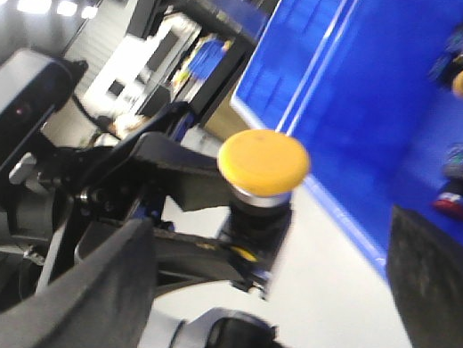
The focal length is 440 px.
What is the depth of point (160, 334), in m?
0.497
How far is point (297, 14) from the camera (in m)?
0.998
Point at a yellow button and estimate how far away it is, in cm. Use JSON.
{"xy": [263, 162], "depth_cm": 18.0}
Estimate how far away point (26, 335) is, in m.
0.066
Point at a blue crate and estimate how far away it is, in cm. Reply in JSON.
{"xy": [377, 127], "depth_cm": 57.9}
